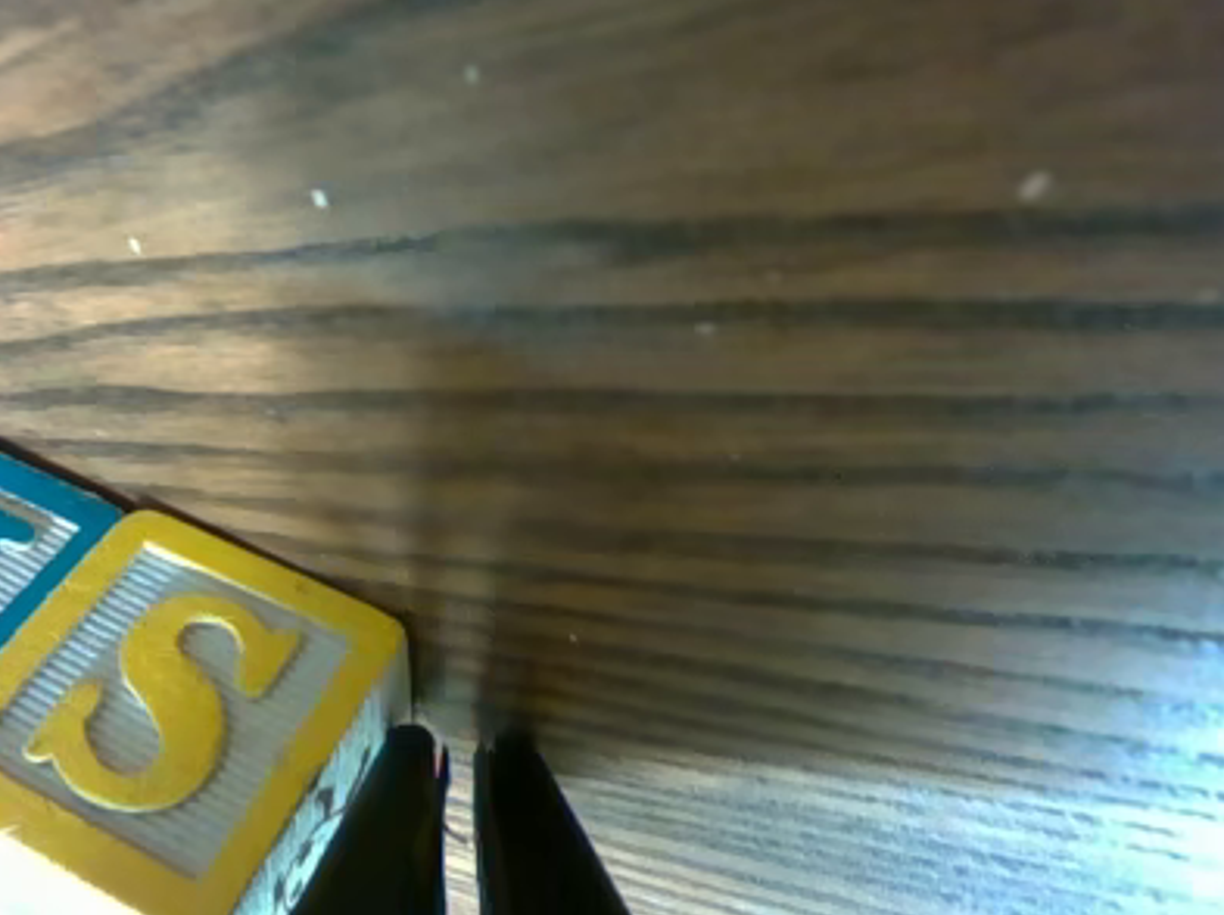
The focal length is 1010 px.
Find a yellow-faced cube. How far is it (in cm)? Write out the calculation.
Pixel: (160, 732)
Edges: (75, 876), (262, 557)
Apparent size = sqrt((262 - 75)^2 + (876 - 557)^2) = 370 px
True size: about 2.9 cm
Distance from the camera = focal length * true size / apparent size = 1010 * 2.9 / 370 = 7.9 cm
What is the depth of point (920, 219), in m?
0.044
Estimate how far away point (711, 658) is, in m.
0.071
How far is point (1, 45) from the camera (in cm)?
6.5
